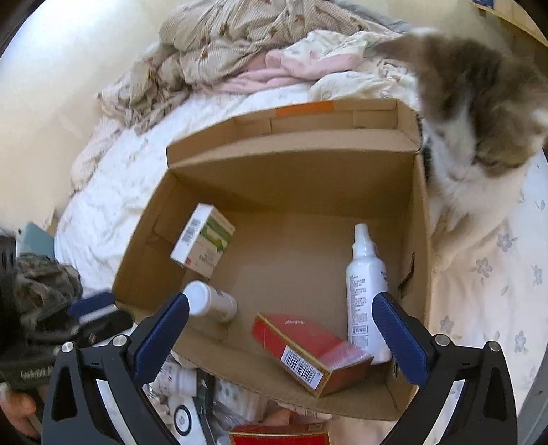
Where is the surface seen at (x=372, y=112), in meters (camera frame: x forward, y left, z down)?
(0.275, -0.146, -0.166)

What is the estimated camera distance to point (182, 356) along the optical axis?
125 mm

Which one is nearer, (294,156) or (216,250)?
(294,156)

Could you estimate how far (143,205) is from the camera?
1.359ft

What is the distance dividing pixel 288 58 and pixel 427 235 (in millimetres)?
507

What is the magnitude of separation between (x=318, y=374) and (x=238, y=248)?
7.70 inches

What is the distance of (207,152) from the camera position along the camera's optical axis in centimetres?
30.5

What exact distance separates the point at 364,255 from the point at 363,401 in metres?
0.124

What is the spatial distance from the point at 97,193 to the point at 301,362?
0.955 meters

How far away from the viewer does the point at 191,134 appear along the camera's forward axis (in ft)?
0.960

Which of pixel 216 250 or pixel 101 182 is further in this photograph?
pixel 101 182

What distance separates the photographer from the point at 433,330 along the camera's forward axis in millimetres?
147

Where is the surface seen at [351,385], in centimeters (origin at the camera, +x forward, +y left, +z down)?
(12.3, -5.8, 12.2)

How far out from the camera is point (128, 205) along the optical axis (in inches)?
17.58

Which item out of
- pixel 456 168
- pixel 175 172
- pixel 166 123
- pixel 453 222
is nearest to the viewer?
pixel 456 168

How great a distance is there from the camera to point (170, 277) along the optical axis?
26.9 cm

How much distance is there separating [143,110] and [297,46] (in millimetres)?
795

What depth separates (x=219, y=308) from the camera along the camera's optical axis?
20.1cm

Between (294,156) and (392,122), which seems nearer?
(294,156)

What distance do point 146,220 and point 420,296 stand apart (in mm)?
276

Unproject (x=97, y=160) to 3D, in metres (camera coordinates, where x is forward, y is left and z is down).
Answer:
(0.907, 1.004, -0.359)

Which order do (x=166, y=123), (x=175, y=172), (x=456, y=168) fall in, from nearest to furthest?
(x=456, y=168)
(x=175, y=172)
(x=166, y=123)

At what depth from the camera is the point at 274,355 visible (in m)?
0.139
